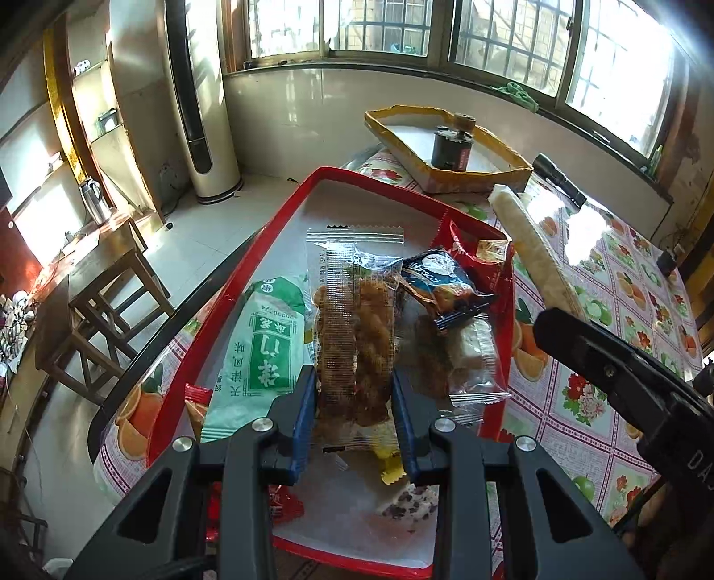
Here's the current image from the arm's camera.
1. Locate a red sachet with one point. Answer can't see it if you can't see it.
<284, 507>
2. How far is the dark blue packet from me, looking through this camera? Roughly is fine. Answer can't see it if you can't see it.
Around 17 centimeters.
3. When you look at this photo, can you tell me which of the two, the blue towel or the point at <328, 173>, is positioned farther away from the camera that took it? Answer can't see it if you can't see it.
can't see it
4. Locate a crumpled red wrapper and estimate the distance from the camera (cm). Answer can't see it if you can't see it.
<487, 263>, 20 centimeters
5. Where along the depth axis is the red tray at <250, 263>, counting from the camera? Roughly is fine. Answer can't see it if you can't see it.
The red tray at <250, 263> sits about 19 centimeters away.
